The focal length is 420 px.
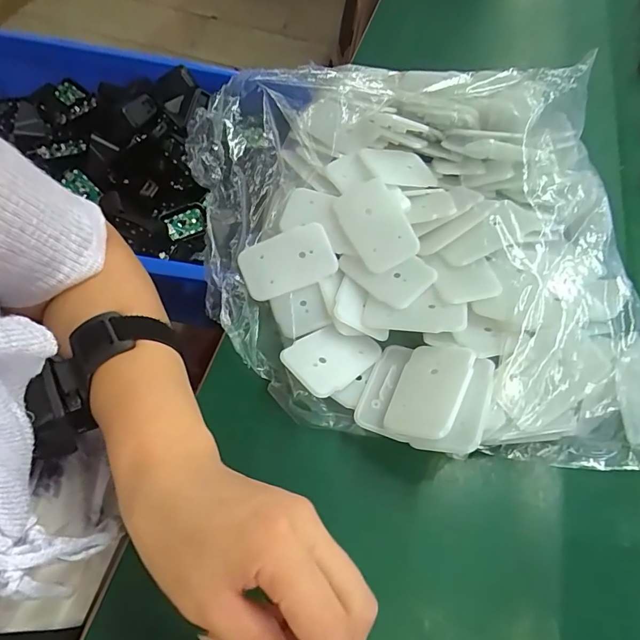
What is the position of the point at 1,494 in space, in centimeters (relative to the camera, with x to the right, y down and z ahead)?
(-13.3, 7.3, 17.7)

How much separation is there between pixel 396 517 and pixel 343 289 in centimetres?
15.7

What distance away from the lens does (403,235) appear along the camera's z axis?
306 millimetres

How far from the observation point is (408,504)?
271mm

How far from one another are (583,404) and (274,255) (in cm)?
22.7

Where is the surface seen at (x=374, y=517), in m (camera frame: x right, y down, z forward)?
(0.034, 0.125, 0.269)

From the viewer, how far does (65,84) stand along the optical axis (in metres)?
0.659

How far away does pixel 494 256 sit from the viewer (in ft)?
0.945

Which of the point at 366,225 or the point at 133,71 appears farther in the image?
the point at 133,71

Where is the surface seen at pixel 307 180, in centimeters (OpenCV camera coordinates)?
(-1.0, -11.3, 34.2)

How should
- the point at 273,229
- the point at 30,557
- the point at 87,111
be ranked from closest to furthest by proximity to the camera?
the point at 30,557
the point at 273,229
the point at 87,111

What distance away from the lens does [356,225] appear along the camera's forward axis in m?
0.320

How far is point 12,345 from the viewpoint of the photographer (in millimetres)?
194

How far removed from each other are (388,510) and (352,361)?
0.098 metres

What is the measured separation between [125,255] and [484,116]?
302mm

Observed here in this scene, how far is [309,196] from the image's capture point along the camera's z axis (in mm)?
331

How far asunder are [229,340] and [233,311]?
2.1cm

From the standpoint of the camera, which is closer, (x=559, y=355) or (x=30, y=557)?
(x=30, y=557)

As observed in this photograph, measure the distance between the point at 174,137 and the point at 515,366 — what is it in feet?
1.704

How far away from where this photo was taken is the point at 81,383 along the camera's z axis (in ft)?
0.815

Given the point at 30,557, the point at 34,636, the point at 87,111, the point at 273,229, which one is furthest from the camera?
the point at 87,111

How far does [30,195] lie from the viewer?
0.231 meters
